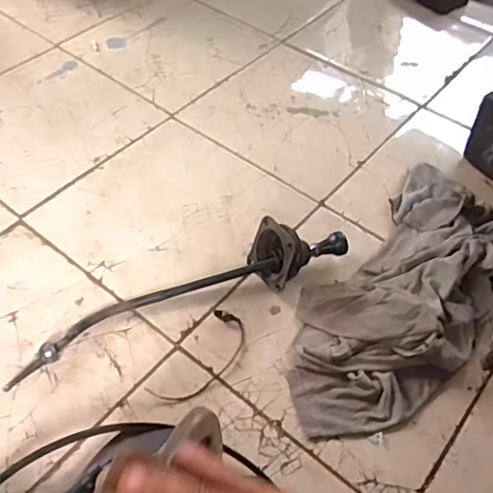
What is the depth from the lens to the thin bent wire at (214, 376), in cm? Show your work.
Edge pixels: (239, 317), (164, 403)
Actual size across the view: about 18.3 cm
Size in the image = sqrt((239 - 164)^2 + (403 - 317)^2) = 114 px
Focal length: about 550 px
Depth = focal length * actual size / size in the image = 550 * 18.3 / 114 = 88.3 cm
